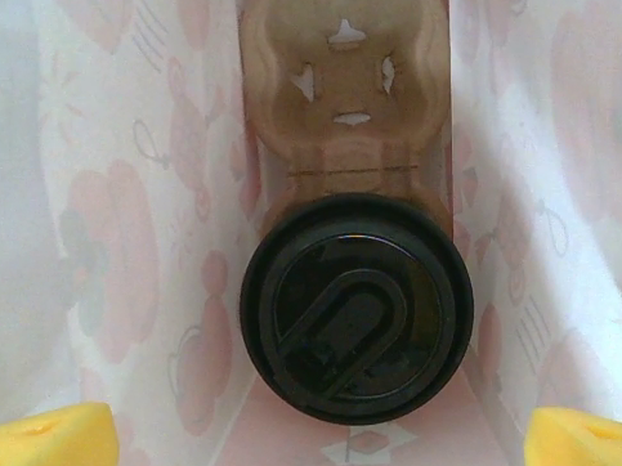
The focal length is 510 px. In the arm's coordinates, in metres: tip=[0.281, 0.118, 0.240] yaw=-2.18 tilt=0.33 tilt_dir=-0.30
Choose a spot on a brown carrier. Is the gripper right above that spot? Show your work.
Brown carrier: pixel (343, 63)
Going straight down, the gripper lands at: (348, 309)
Error right in the picture ≈ -0.011 m
Error up in the picture ≈ 0.114 m
Picture right, in the arm's axes = (cos(yaw), sin(yaw)) = (cos(-2.18), sin(-2.18)) = (-0.572, -0.820)
Picture up, in the arm's axes = (-sin(yaw), cos(yaw)) = (0.820, -0.572)
Move = error right × picture right + error up × picture up = -0.011 × (-0.572, -0.820) + 0.114 × (0.820, -0.572) = (0.100, -0.056) m
New position = tip + move = (0.281, 0.118) + (0.100, -0.056) = (0.381, 0.062) m
Length of the move = √(0.100² + (-0.056)²) = 0.115 m
Lined up (within 0.02 m)? 0.115 ≥ 0.02, so no
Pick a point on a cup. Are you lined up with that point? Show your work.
Cup: pixel (357, 308)
Going straight down, the gripper lands at: (348, 309)
Error right in the picture ≈ 0.003 m
Error up in the picture ≈ 0.001 m
Picture right, in the arm's axes = (cos(yaw), sin(yaw)) = (cos(-2.18), sin(-2.18)) = (-0.572, -0.820)
Picture up, in the arm's axes = (-sin(yaw), cos(yaw)) = (0.820, -0.572)
Move = error right × picture right + error up × picture up = 0.003 × (-0.572, -0.820) + 0.001 × (0.820, -0.572) = (-0.001, -0.003) m
New position = tip + move = (0.281, 0.118) + (-0.001, -0.003) = (0.280, 0.115) m
Length of the move = √((-0.001)² + (-0.003)²) = 0.003 m
Lined up (within 0.02 m)? 0.003 < 0.02, so yes
